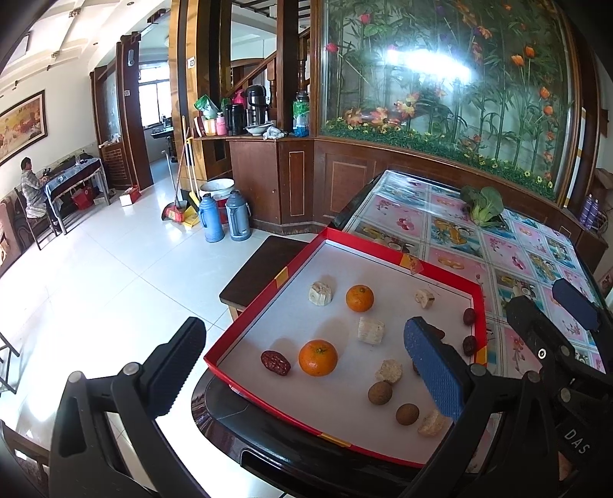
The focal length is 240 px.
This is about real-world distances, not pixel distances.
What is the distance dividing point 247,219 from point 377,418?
5.261 ft

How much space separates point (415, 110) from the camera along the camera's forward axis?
1.080 metres

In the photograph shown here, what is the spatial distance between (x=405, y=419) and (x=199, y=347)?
179mm

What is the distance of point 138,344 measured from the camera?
0.930 meters

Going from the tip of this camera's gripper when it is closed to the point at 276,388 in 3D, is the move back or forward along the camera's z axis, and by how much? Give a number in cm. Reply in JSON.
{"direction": "forward", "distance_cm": 5.7}

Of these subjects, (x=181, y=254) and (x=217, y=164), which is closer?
(x=181, y=254)

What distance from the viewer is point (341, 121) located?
1.309 meters

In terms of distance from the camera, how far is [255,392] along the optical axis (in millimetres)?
184

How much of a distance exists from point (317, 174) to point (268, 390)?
1.487 m

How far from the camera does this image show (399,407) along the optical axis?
164 mm

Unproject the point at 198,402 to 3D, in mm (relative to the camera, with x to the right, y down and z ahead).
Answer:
(-102, 144, 177)

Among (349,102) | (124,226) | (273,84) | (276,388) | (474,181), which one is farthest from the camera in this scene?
(124,226)

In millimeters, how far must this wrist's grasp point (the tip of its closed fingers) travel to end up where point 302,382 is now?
106

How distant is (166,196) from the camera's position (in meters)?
2.394

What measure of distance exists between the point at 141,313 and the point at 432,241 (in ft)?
4.663

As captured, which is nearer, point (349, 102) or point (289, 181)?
point (349, 102)

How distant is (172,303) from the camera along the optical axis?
118.1cm

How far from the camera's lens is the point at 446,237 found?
419 millimetres

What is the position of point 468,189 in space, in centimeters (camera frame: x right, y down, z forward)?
(40.3, -15.4, 46.1)

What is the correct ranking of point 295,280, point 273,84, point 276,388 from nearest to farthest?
1. point 276,388
2. point 295,280
3. point 273,84

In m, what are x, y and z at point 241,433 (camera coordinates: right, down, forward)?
(-0.054, 0.156, 0.154)

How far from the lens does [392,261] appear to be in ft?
1.072

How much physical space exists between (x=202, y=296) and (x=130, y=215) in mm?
1687

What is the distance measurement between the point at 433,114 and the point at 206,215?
161.0 cm

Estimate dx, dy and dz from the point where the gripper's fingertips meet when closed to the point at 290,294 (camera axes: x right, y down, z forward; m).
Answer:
(-0.016, 0.016, 0.151)

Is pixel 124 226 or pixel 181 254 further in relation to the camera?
pixel 124 226

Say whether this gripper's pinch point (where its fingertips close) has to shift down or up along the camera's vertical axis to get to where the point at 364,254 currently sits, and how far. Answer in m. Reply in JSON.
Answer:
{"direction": "up", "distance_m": 0.033}
